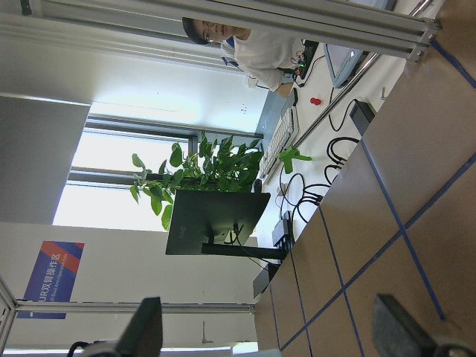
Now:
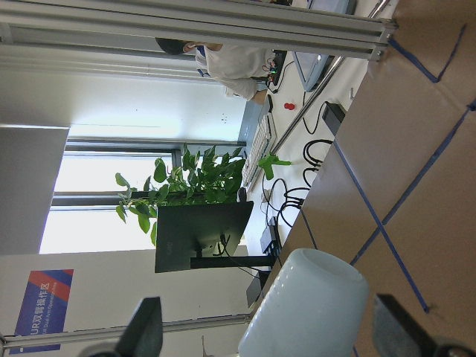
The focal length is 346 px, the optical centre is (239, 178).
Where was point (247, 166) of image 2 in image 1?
[265, 158]
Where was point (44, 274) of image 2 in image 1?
[56, 245]
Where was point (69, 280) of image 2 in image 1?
[79, 253]
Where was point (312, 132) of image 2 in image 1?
[336, 129]
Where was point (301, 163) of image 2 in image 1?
[323, 159]
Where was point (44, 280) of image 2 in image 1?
[55, 251]
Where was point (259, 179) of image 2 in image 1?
[276, 172]
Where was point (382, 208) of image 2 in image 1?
[406, 211]
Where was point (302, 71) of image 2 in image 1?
[332, 66]
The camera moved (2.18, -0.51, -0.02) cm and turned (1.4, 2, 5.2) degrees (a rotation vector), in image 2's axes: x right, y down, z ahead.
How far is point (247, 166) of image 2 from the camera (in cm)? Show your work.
Match in image 1: (265, 158)
Lens distortion: small
Corrected for the turn = (265, 158) rotated by (-1.4, -2, -5.2) degrees = (251, 165)
Parallax in x = 251 - 247 = 4 px, too small to triangulate
Estimated depth ~ 164.7 cm
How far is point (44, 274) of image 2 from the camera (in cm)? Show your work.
Match in image 1: (56, 245)
Lens distortion: small
Corrected for the turn = (56, 245) rotated by (-1.4, -2, -5.2) degrees = (47, 272)
Parallax in x = 47 - 44 = 3 px, too small to triangulate
Estimated depth ~ 255.1 cm
